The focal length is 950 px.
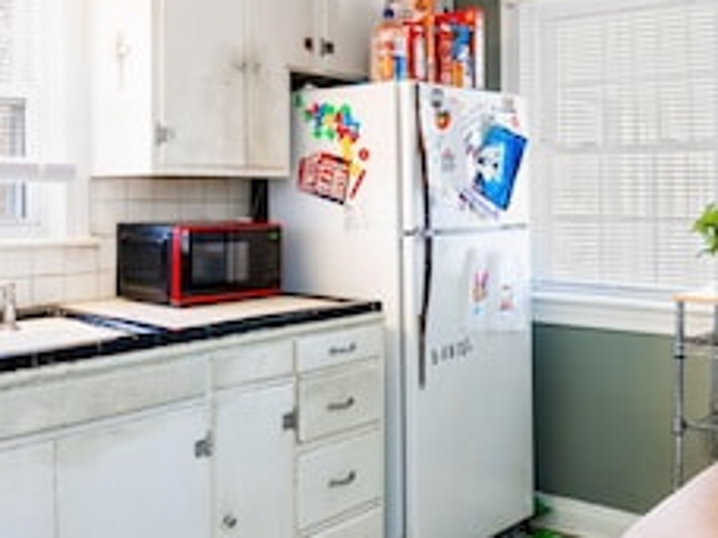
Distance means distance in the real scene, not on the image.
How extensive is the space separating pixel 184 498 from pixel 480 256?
1354mm

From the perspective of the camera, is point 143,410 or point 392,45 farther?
point 392,45

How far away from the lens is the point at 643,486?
3543 millimetres

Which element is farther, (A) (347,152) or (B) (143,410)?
(A) (347,152)

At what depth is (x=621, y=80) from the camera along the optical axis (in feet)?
11.8

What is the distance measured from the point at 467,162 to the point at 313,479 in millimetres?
1167

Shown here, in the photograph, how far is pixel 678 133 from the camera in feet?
11.4

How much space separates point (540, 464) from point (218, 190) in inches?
65.8

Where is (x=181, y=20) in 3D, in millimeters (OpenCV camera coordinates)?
(-536, -753, 2848)

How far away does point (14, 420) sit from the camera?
6.83 feet

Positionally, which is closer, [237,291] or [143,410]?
[143,410]

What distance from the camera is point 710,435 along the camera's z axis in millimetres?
3360

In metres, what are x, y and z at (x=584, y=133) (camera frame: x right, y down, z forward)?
(0.88, -0.53, 3.70)

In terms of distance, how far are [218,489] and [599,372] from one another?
1.71 metres

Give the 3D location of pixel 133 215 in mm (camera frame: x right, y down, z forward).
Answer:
(-732, -178, 3101)

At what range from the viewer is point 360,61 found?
11.5ft

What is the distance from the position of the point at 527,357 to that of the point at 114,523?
5.90 ft

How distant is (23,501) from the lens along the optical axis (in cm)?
211

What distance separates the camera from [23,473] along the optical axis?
211 cm

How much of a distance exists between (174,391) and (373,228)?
0.92 meters

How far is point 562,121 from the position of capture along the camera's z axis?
376 centimetres
